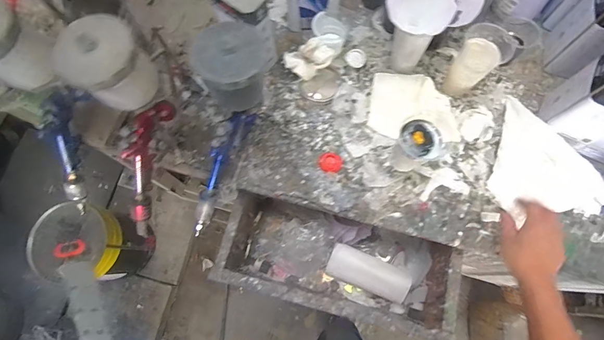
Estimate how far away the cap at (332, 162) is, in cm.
66.7
